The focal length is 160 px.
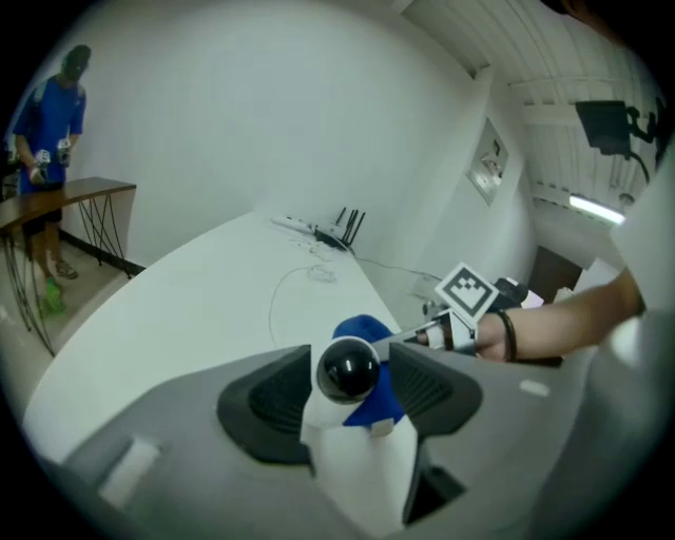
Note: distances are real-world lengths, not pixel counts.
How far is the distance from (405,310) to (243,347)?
127.5 cm

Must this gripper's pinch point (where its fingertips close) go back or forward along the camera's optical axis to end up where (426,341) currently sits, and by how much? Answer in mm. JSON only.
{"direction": "forward", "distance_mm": 52}

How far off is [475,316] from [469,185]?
1.201 m

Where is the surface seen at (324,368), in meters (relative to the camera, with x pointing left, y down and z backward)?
(0.016, 0.086, -0.121)

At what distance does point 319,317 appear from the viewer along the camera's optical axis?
12.55 inches

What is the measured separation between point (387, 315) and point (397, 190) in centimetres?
90.1

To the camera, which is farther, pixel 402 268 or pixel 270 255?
pixel 402 268

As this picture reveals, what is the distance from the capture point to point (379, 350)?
169 millimetres

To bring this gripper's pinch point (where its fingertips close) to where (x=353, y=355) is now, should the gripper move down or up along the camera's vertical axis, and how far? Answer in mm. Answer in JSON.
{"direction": "down", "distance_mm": 20}

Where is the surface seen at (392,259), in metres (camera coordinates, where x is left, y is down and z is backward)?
(-0.402, -0.065, -1.251)

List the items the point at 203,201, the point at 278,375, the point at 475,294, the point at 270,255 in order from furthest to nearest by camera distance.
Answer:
the point at 203,201, the point at 270,255, the point at 475,294, the point at 278,375

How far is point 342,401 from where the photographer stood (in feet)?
0.370

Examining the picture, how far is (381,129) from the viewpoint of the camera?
2.533 ft

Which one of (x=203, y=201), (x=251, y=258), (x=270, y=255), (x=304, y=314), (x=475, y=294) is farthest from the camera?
(x=203, y=201)

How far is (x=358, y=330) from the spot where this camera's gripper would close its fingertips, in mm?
85

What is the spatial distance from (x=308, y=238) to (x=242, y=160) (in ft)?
1.937

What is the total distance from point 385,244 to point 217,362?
3.814ft

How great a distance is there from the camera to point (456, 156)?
83.7cm

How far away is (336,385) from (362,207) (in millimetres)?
1019

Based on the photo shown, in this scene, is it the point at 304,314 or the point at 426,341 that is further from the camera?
the point at 304,314

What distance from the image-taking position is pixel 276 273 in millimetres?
395

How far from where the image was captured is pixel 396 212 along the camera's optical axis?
1.062m

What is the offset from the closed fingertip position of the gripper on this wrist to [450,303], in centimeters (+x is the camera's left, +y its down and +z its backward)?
(-11.8, -1.2, -5.4)

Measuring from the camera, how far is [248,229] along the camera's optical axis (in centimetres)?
56.5

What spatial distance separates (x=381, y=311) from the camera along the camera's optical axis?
0.438 metres

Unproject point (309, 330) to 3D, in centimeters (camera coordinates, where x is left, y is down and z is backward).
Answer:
(6.2, 11.6, -27.8)

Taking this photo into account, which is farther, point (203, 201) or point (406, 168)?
point (406, 168)
